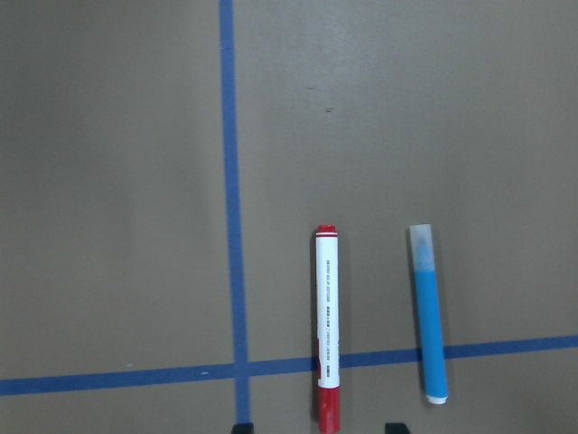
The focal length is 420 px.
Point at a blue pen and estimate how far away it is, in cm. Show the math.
Position in the image: (420, 232)
Edges: (420, 225), (437, 403)
Apparent size = sqrt((437 - 420)^2 + (403 - 225)^2) = 179 px
Real size ≈ 13.1 cm
Distance = focal length * real size / apparent size = 420 * 13.1 / 179 = 30.7 cm
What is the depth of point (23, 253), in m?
0.27
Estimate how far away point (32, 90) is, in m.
0.28
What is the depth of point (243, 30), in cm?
31.1
